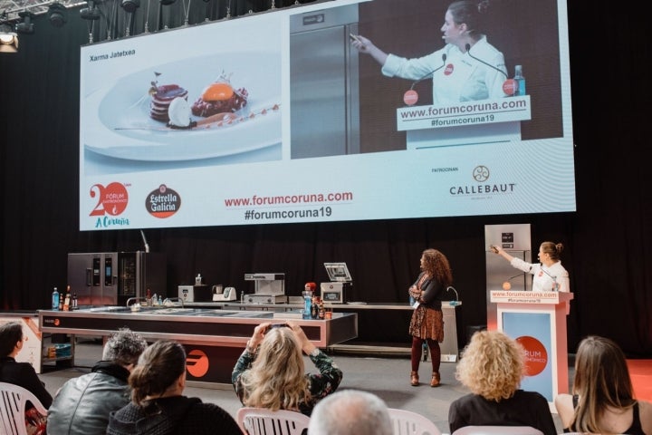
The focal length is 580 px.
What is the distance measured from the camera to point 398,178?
6.47m

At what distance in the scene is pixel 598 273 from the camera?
6.42 m

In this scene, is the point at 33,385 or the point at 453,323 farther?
the point at 453,323

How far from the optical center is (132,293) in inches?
316

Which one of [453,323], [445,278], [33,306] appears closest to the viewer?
[445,278]

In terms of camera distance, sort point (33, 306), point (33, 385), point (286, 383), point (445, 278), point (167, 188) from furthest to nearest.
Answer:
point (33, 306)
point (167, 188)
point (445, 278)
point (33, 385)
point (286, 383)

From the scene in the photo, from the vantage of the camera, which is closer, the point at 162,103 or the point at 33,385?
the point at 33,385

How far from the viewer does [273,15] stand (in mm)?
7203

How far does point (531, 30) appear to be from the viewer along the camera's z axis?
6031mm

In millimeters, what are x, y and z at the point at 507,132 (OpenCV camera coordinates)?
(1900, -886, 6059)

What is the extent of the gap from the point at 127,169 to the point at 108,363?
238 inches

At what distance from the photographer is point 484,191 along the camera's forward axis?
610 cm

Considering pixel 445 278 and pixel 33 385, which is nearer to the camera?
pixel 33 385

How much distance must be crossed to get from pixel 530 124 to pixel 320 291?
336 cm

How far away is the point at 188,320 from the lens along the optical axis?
16.5 feet

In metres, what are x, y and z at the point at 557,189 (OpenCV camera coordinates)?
(2.32, -0.28, 5.81)

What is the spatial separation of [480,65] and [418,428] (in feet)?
16.1

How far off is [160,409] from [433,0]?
5.80 m

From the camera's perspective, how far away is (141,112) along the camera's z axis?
26.2 ft

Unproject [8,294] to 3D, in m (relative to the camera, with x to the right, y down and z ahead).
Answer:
(-5.34, 1.30, 9.73)

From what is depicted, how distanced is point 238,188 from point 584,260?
13.7 ft

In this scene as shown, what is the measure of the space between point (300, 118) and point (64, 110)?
15.4 feet

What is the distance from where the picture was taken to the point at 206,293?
26.3 feet
